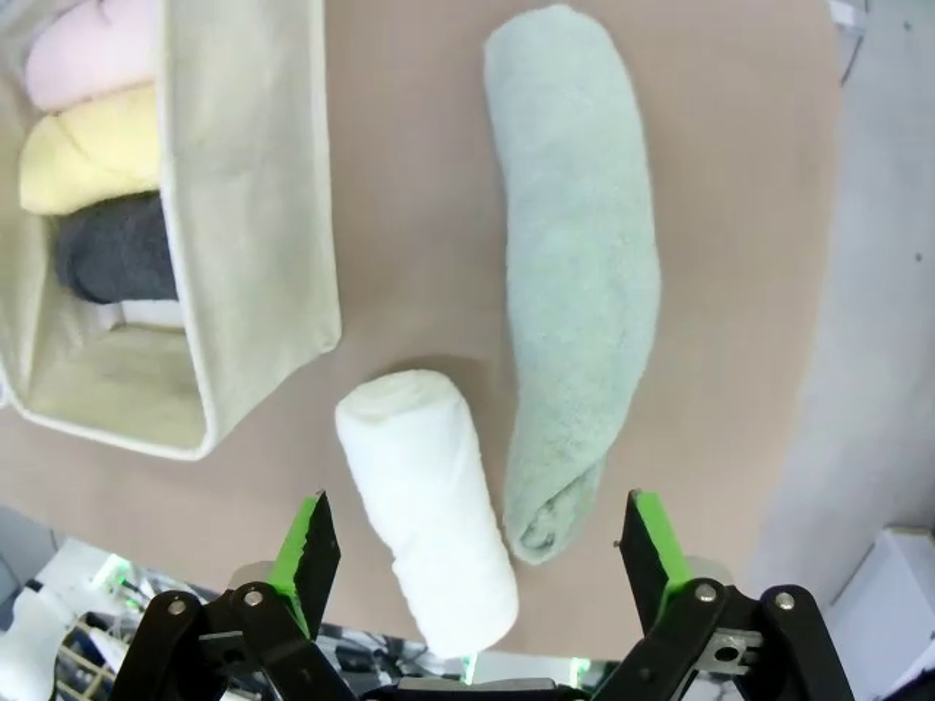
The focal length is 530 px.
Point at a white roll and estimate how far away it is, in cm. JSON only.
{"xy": [406, 434], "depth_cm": 30.9}
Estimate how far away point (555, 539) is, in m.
0.15
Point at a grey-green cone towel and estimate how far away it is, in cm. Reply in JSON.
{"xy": [582, 262], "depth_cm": 17.6}
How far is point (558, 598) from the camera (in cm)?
44.0
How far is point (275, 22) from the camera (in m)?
0.23
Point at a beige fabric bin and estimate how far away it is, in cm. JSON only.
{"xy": [102, 378], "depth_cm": 31.6}
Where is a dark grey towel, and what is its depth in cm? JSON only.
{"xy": [111, 249], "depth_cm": 29.5}
